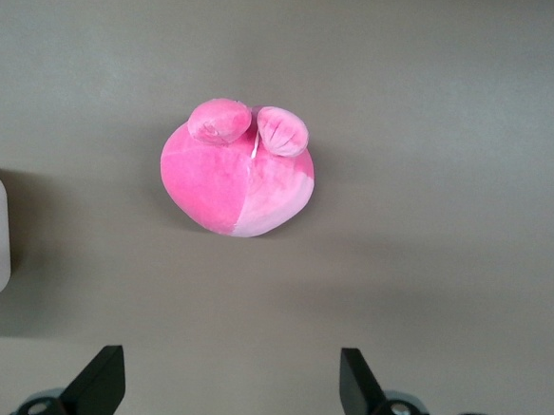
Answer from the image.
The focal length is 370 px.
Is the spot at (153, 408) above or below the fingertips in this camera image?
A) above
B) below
B) below
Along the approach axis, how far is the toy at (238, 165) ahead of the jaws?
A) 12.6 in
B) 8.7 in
B) 8.7 in
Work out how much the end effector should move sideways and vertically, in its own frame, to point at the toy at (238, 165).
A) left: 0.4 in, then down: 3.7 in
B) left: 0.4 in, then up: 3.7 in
B) left: 0.4 in, then up: 3.7 in
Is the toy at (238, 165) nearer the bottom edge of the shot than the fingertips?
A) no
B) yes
A) no
